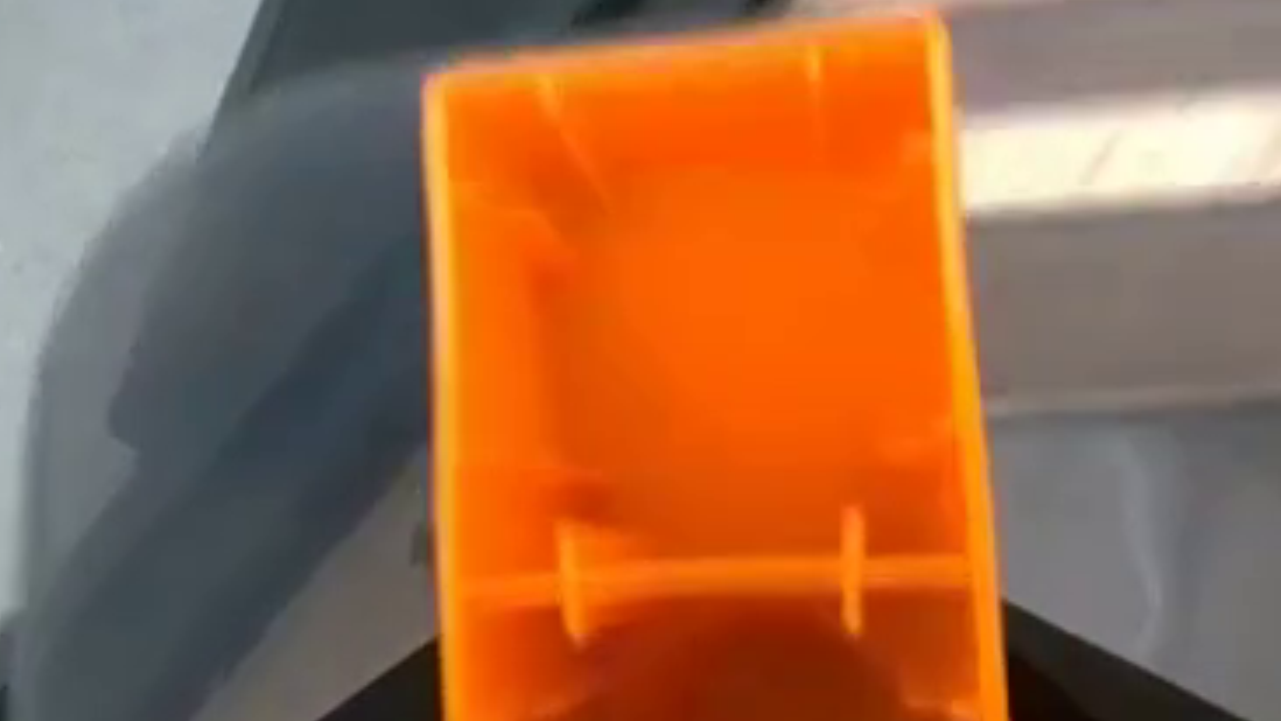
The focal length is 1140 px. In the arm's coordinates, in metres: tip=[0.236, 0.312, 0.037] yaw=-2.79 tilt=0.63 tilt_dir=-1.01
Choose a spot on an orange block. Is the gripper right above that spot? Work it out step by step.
Orange block: pixel (701, 393)
Spot straight below the gripper: (730, 633)
Gap right in the picture: about 0.000 m
Gap up in the picture: about 0.016 m
Picture right, in the arm's axes = (cos(yaw), sin(yaw)) = (cos(-2.79), sin(-2.79)) = (-0.939, -0.344)
Picture up, in the arm's axes = (-sin(yaw), cos(yaw)) = (0.344, -0.939)
Move = gap right * picture right + gap up * picture up = 0.000 * (-0.939, -0.344) + 0.016 * (0.344, -0.939) = (0.006, -0.015) m
Target = tip + move = (0.236, 0.312) + (0.006, -0.015) = (0.242, 0.297) m
Length of the move = sqrt(0.006^2 + (-0.015)^2) = 0.016 m
Lined up (within 0.02 m)? 0.016 < 0.02, so yes
